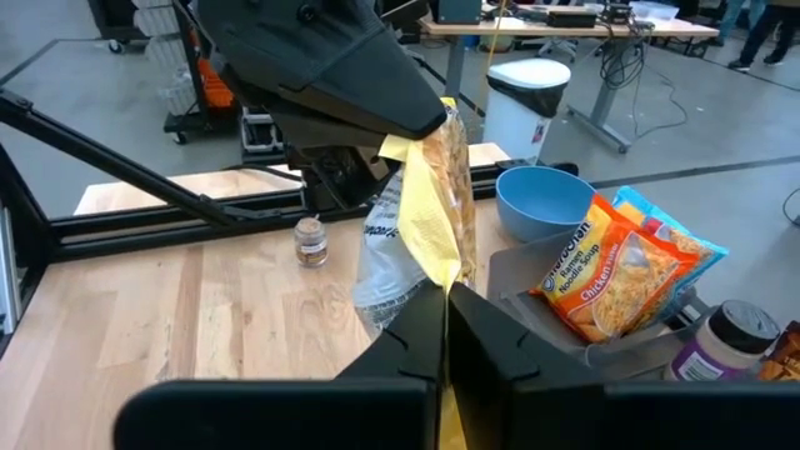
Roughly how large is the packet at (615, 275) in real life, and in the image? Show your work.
Real size ≈ 13.3 cm
Edges: (579, 334), (643, 232)
Size in pixels = √((643 − 579)² + (334 − 232)²) = 120 px
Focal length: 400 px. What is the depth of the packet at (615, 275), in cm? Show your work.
Depth = focal length × real size / size in pixels = 400 × 13.3 / 120 = 44.3 cm
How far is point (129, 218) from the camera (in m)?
0.553
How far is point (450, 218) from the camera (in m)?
0.114
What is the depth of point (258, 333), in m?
0.450
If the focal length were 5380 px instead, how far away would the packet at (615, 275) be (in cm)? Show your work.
Depth = focal length × real size / size in pixels = 5380 × 13.3 / 120 = 596.3 cm
